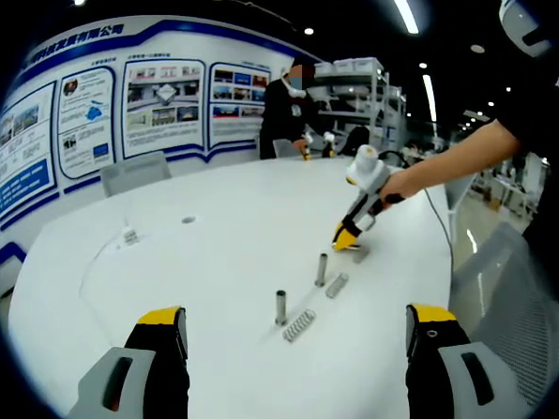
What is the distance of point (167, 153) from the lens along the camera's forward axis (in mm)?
1883

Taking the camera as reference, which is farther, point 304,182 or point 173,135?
point 173,135

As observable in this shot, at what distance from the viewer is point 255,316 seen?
0.797 ft

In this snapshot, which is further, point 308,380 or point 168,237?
point 168,237

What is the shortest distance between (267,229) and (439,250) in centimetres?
43.3

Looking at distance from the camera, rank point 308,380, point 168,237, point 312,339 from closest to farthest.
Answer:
point 308,380 < point 312,339 < point 168,237

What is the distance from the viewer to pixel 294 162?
1.325 metres

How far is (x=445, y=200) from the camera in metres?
0.715

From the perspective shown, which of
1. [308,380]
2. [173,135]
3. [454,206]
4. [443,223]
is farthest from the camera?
[173,135]

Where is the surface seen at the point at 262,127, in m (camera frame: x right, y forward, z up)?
(-0.153, 1.569, 0.694)

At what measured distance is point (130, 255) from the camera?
34.3 centimetres

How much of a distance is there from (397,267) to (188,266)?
398mm

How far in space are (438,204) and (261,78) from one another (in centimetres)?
268.9

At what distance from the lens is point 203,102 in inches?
77.40

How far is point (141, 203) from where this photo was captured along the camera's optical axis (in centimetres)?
62.5

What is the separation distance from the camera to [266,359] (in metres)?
0.182

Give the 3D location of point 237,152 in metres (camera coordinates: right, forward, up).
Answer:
(-0.567, 2.562, 0.770)

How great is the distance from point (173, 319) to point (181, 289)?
9.17 inches

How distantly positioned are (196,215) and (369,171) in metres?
0.461

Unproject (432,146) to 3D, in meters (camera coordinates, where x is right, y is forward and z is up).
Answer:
(3.851, 3.752, 1.654)

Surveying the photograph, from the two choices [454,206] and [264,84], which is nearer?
[454,206]

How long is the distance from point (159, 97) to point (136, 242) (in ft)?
6.470

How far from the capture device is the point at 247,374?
0.530ft
